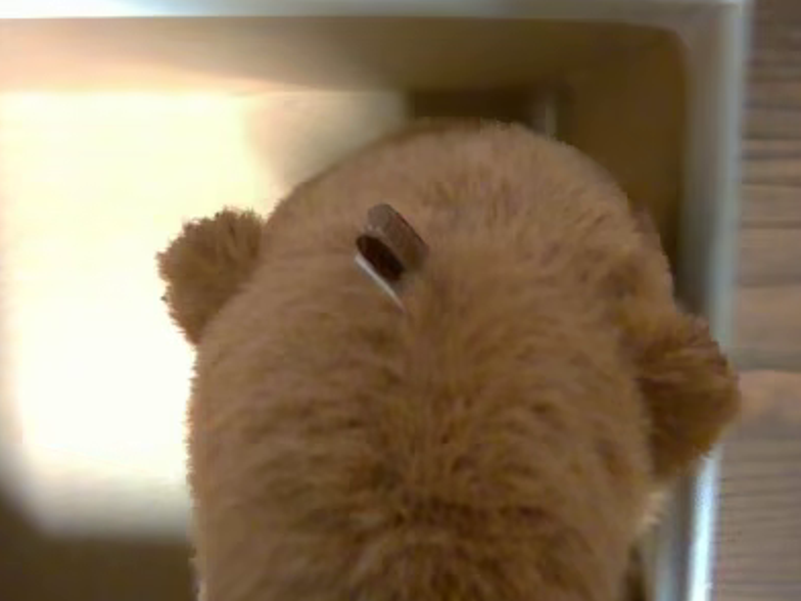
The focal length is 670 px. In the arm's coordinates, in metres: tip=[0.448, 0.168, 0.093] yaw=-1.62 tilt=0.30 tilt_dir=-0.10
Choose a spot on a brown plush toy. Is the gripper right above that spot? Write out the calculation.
Brown plush toy: at (462, 387)
Where the gripper would land: (405, 359)
Gap right in the picture ≈ 0.006 m
Gap up in the picture ≈ 0.025 m, after correcting for the viewing angle (in raw pixels, the point is below the landing spot)
Picture right, in the arm's axes = (cos(yaw), sin(yaw)) = (cos(-1.62), sin(-1.62)) = (-0.049, -0.999)
Picture up, in the arm's axes = (-sin(yaw), cos(yaw)) = (0.999, -0.049)
Move = gap right · picture right + gap up · picture up = 0.006 · (-0.049, -0.999) + 0.025 · (0.999, -0.049) = (0.025, -0.007) m
Goal = tip + move = (0.448, 0.168) + (0.025, -0.007) = (0.473, 0.161) m
Length of the move = √(0.025² + (-0.007)²) = 0.026 m
Lined up (within 0.02 m)? 0.026 ≥ 0.02, so no
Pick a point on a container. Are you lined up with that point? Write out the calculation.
Container: at (17, 115)
Where the gripper would land: (405, 359)
Gap right in the picture ≈ -0.110 m
Gap up in the picture ≈ 0.070 m
Picture right, in the arm's axes = (cos(yaw), sin(yaw)) = (cos(-1.62), sin(-1.62)) = (-0.049, -0.999)
Picture up, in the arm's axes = (-sin(yaw), cos(yaw)) = (0.999, -0.049)
Move = gap right · picture right + gap up · picture up = -0.110 · (-0.049, -0.999) + 0.070 · (0.999, -0.049) = (0.075, 0.106) m
Goal = tip + move = (0.448, 0.168) + (0.075, 0.106) = (0.523, 0.274) m
Length of the move = √(0.075² + 0.106²) = 0.130 m
Lined up (within 0.02 m)? 0.130 ≥ 0.02, so no
